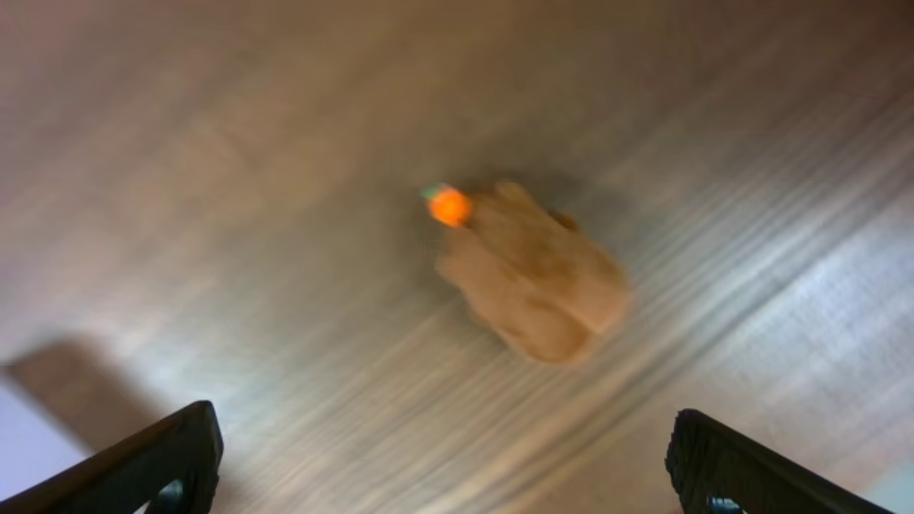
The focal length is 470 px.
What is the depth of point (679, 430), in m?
0.092
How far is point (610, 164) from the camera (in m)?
0.329
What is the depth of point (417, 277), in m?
0.336
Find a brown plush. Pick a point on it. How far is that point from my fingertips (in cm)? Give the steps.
Where the fingertips would meet: at (451, 425), depth: about 9.5 cm
Brown plush: at (540, 283), depth: about 25.8 cm
Forward = object depth - fingertip depth = 25.8 - 9.5 = 16.3 cm
Right of the fingertips: about 4.9 cm
Down from the fingertips: about -1.9 cm
Total distance = sqrt(forward^2 + right^2 + down^2) = sqrt(16.3^2 + 4.9^2 + (-1.9)^2) = 17.1 cm
